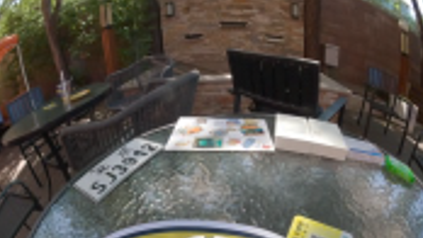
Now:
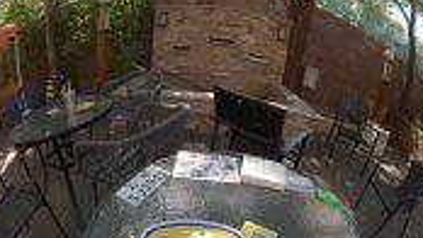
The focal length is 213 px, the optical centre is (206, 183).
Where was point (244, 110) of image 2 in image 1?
[267, 74]
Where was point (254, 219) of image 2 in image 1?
[307, 211]
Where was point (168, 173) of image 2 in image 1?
[160, 146]
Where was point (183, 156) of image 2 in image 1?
[185, 123]
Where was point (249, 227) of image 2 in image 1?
[301, 227]
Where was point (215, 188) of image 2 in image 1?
[234, 161]
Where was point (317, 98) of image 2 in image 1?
[341, 76]
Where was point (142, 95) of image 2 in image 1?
[153, 83]
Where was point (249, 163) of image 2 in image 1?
[286, 123]
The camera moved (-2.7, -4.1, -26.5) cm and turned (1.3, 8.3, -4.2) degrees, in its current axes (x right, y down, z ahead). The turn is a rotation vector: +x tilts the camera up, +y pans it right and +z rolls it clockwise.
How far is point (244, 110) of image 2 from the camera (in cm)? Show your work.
Match in image 1: (267, 74)
Lens distortion: too large to triangulate
Depth: about 112.4 cm
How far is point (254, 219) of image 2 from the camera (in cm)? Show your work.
Match in image 1: (307, 211)
Lens distortion: too large to triangulate
Depth: about 55.0 cm
